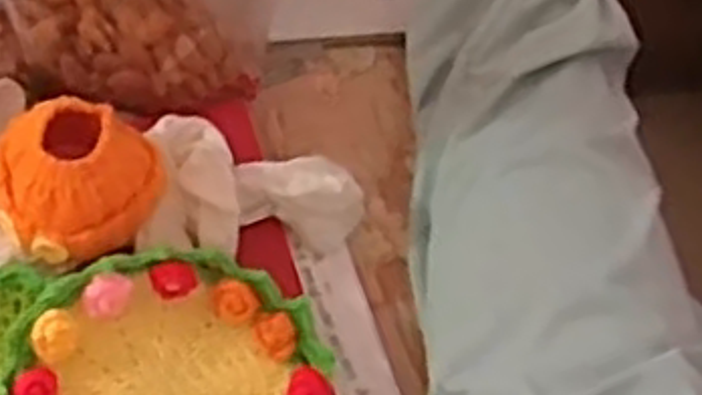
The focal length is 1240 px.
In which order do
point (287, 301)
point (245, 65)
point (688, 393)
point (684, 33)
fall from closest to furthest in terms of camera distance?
point (688, 393), point (287, 301), point (245, 65), point (684, 33)

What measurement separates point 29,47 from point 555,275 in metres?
0.294

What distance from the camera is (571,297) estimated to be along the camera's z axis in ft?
1.888

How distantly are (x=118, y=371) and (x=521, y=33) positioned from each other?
0.278 meters

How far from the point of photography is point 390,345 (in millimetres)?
631

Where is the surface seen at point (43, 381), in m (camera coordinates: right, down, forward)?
(-0.139, 0.084, 0.549)

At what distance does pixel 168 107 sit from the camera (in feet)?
2.123

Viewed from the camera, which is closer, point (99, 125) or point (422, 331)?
point (99, 125)

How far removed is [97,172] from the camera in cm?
55.6

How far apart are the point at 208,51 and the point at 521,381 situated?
0.237m

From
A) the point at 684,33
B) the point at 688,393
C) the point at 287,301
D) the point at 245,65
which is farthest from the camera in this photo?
the point at 684,33

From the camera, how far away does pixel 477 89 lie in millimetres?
663

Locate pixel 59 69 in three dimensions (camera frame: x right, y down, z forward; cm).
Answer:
(-15.3, -6.8, 64.3)

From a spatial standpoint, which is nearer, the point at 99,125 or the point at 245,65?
the point at 99,125

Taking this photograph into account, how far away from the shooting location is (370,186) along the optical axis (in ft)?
2.210

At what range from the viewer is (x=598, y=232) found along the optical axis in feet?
1.962

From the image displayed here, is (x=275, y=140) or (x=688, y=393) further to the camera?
(x=275, y=140)

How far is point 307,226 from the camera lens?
0.625 meters

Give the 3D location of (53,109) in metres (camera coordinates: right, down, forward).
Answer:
(-0.137, -0.041, 0.564)

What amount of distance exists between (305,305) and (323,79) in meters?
0.162

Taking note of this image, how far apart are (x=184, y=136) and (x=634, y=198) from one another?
22.3 centimetres

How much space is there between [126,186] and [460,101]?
0.637ft

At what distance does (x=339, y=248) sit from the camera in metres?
0.635
